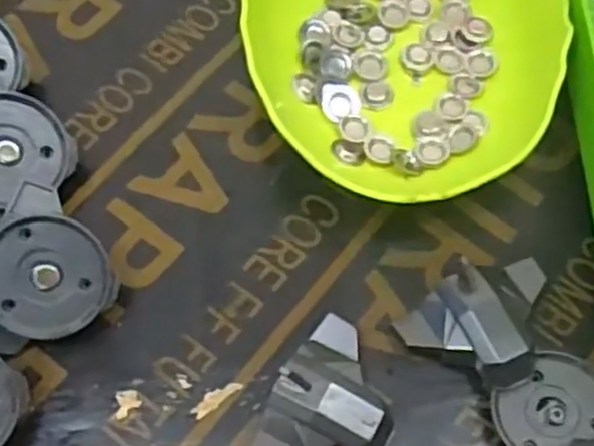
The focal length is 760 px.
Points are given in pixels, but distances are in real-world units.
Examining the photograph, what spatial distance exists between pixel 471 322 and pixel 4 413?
161 mm

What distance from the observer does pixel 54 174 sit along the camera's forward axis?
0.978 ft

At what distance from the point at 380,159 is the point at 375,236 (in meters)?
0.03

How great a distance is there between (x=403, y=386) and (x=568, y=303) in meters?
0.07

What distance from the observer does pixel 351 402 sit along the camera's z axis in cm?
25.0

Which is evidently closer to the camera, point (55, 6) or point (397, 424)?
point (397, 424)

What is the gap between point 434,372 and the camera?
269 millimetres

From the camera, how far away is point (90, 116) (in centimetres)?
32.1

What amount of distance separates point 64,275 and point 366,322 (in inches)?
4.29

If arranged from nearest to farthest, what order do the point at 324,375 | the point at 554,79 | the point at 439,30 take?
1. the point at 324,375
2. the point at 554,79
3. the point at 439,30

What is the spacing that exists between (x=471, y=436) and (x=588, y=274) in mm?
79

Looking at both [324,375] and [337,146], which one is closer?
[324,375]

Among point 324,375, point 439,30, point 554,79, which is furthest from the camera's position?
point 439,30

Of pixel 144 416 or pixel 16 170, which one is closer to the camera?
pixel 144 416

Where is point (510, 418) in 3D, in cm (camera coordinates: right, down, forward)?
(7.4, 6.8, 25.2)

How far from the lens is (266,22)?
31.1 centimetres

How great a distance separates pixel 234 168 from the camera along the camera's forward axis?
0.31 meters

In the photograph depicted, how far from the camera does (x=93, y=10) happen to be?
0.35 metres

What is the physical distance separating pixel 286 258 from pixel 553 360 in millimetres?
106

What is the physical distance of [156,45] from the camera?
1.101 ft

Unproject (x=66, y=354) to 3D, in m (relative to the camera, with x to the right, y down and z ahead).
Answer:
(-0.083, 0.048, 0.280)

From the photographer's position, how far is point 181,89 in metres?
0.33

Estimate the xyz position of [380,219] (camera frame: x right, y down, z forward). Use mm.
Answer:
(33, -1, 295)
